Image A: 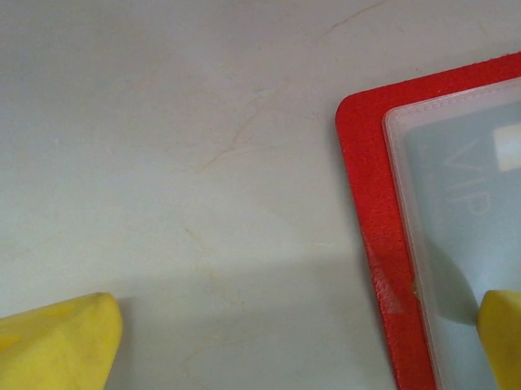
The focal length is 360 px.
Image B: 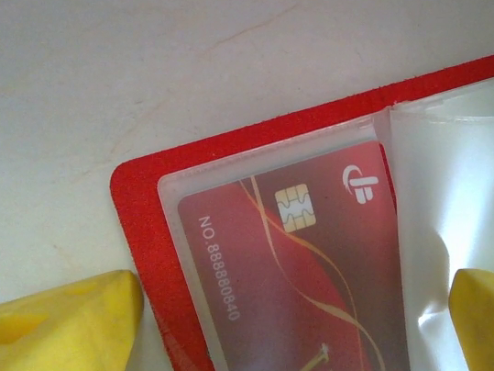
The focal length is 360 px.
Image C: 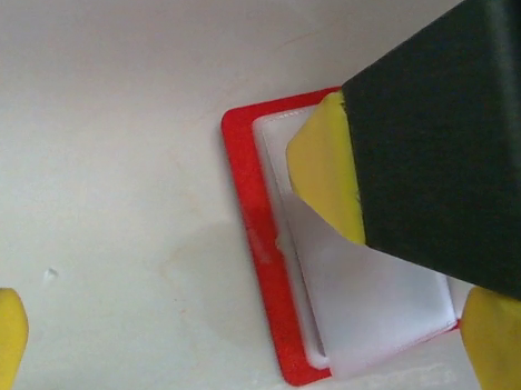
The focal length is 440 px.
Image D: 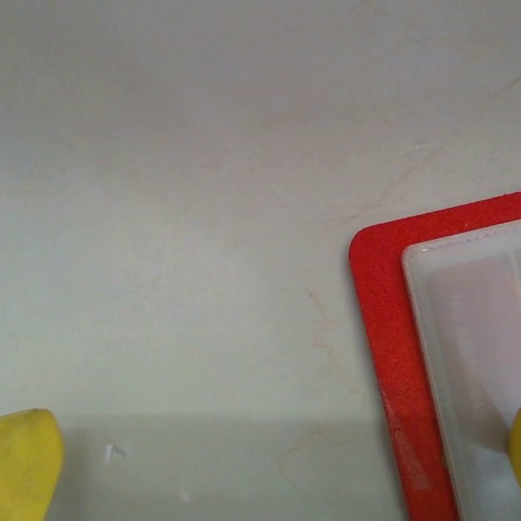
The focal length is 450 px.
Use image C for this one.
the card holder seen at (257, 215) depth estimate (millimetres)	169
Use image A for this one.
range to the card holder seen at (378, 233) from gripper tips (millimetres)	30
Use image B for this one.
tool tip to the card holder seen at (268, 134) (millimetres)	41
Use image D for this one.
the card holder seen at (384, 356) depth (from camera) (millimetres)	102
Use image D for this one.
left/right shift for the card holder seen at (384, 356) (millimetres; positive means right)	23
